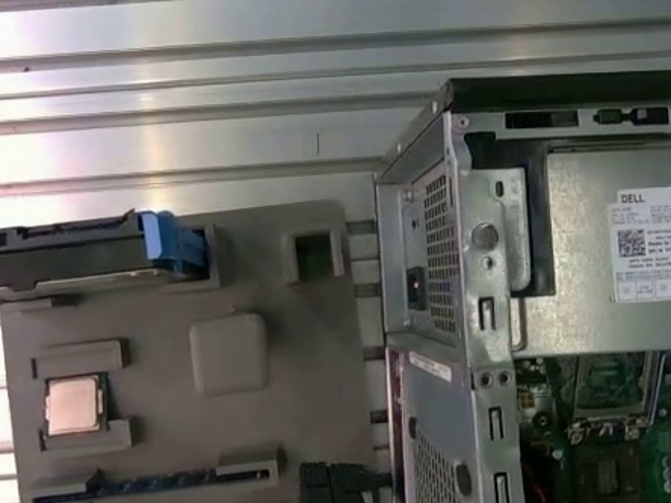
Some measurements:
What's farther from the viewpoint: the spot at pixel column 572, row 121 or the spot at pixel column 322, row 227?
spot at pixel column 322, row 227
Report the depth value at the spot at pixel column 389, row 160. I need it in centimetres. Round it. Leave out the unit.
33
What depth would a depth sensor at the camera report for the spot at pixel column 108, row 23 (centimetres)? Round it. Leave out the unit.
38
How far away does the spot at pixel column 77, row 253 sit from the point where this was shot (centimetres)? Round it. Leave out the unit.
22
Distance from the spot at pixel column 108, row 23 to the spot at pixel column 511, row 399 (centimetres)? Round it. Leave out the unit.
33
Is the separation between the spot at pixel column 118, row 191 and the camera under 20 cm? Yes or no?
no
